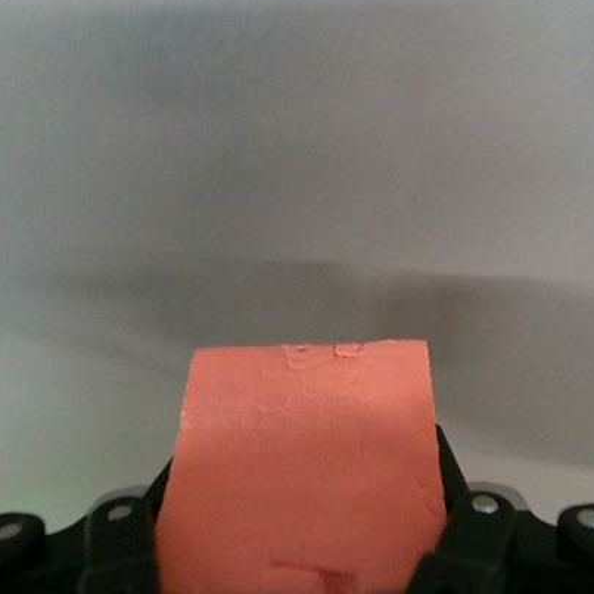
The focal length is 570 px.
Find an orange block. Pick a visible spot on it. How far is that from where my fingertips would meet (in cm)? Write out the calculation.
Where the fingertips would meet: at (318, 450), depth ≈ 16.4 cm
Orange block: at (304, 490), depth ≈ 11.3 cm
Forward = object depth − fingertip depth = 11.3 − 16.4 = -5.1 cm
Right of the fingertips ≈ 0.1 cm
Down from the fingertips ≈ -1.0 cm
Total distance = √(forward² + right² + down²) = √((-5.1)² + 0.1² + (-1.0)²) = 5.2 cm
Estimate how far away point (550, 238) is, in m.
0.19
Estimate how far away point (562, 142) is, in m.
0.17
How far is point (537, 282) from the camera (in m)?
0.20
